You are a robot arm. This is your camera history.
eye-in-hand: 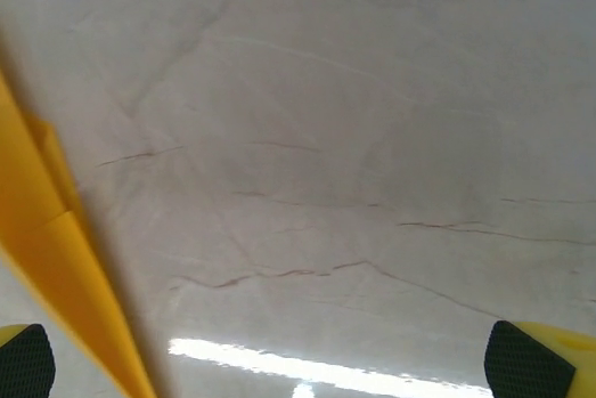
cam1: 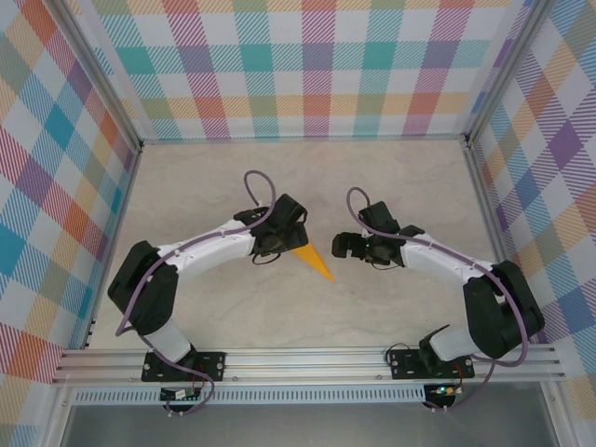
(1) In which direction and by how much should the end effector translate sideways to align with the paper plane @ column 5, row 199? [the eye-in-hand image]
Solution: 10.7 centimetres to the left.
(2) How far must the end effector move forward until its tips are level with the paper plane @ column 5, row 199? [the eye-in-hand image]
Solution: 9.3 centimetres.
